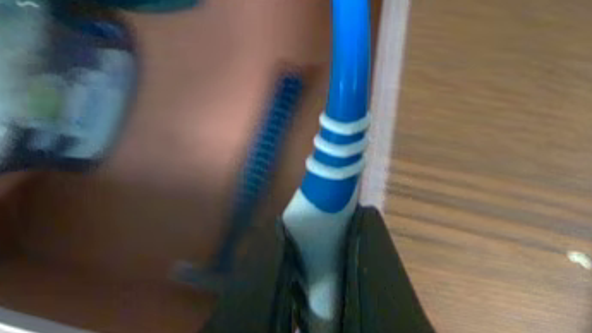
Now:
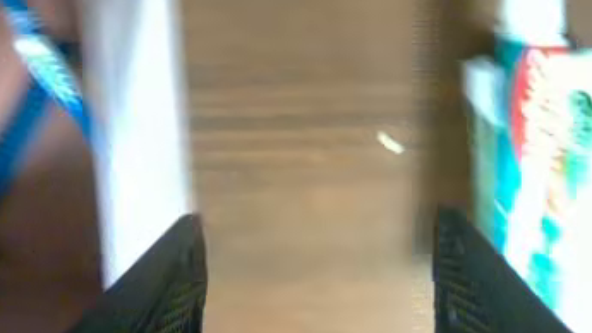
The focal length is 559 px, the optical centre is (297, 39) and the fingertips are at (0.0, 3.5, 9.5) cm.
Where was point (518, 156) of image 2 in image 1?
out of view
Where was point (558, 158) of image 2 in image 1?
out of view
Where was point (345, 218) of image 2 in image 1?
[519, 319]
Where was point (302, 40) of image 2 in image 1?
[509, 135]
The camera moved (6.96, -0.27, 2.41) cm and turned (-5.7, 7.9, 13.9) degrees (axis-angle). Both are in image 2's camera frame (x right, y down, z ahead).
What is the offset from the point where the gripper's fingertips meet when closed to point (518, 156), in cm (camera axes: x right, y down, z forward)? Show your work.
Match in image 1: out of view, so can't triangulate
Estimated depth ≈ 21.0 cm
Right of the camera = (x − centre x) × depth / focal length = (518 − 297) × 21.0 / 559 = 8.3 cm
Down from the camera = (y − centre y) × depth / focal length = (156 − 39) × 21.0 / 559 = 4.4 cm
From the fingertips = (right, down, depth) − fingertips = (8.3, 4.4, 21.0) − (0.0, 3.5, 9.5) = (8.3, 0.9, 11.5) cm
If I closed now, would that point be between the fingertips? no
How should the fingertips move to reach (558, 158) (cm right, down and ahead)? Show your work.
Match in image 1: out of view, so can't triangulate
Estimated depth ≈ 21.0 cm
Right of the camera = (x − centre x) × depth / focal length = (558 − 297) × 21.0 / 559 = 9.8 cm
Down from the camera = (y − centre y) × depth / focal length = (158 − 39) × 21.0 / 559 = 4.5 cm
From the fingertips = (right, down, depth) − fingertips = (9.8, 4.5, 21.0) − (0.0, 3.5, 9.5) = (9.8, 1.0, 11.5) cm
If I closed now, would that point be between the fingertips? no
